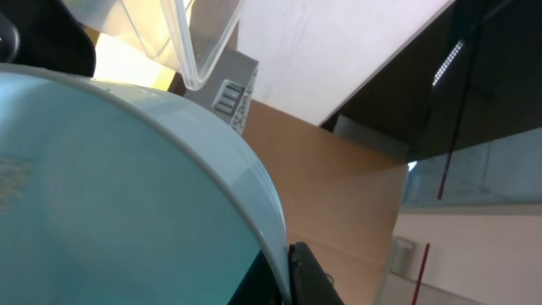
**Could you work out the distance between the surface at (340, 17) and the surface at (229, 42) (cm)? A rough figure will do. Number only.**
24

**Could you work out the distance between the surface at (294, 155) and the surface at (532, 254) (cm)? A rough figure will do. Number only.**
117

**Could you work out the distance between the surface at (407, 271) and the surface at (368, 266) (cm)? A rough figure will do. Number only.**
97

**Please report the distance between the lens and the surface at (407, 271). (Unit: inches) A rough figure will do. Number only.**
77

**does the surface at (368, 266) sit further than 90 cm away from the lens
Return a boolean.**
True

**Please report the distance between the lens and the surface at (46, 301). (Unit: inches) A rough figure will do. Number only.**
5

